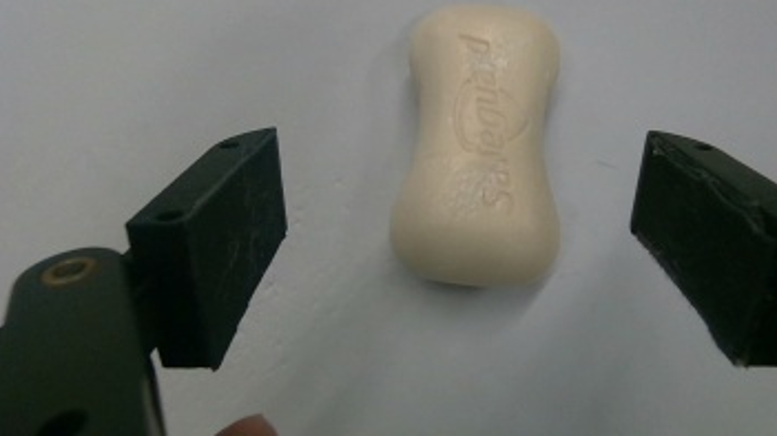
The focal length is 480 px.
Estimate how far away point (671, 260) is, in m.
0.093
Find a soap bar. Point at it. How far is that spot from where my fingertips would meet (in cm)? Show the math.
Where the fingertips would meet: at (450, 149), depth ≈ 10.8 cm
Soap bar: at (472, 220), depth ≈ 13.3 cm
Ahead = object depth - fingertip depth = 13.3 - 10.8 = 2.5 cm
Right of the fingertips ≈ 0.7 cm
Down from the fingertips ≈ 1.8 cm
Total distance = √(ahead² + right² + down²) = √(2.5² + 0.7² + 1.8²) = 3.2 cm
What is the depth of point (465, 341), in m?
0.151
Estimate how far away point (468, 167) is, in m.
0.137
